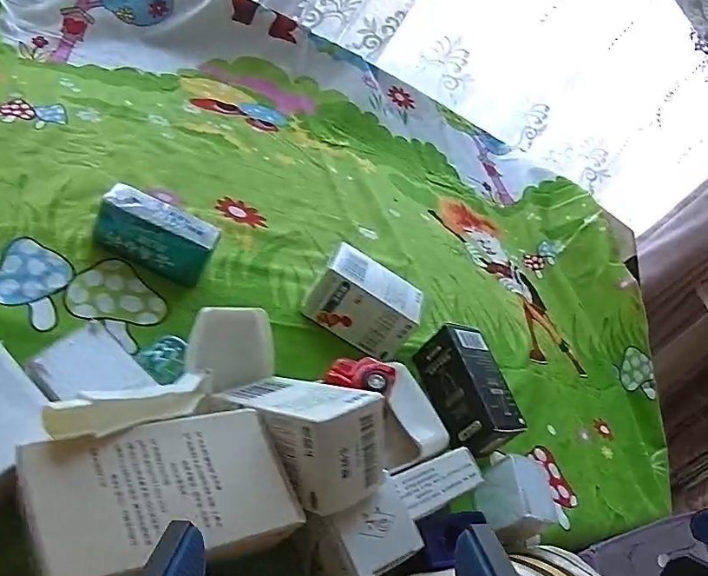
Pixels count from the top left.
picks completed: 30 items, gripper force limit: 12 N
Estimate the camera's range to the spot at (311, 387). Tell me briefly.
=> It's about 9.2 inches away.
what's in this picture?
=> A pile of small boxes and a few other items sits on a bright green cartoon-print cloth, with a lacy white curtain behind it.
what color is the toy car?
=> The toy car is red.
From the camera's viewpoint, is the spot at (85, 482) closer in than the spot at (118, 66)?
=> yes
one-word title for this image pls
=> Clutter
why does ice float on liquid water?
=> Ice is less dense than liquid water because its molecules lock into an open crystal structure.
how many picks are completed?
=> 30 items
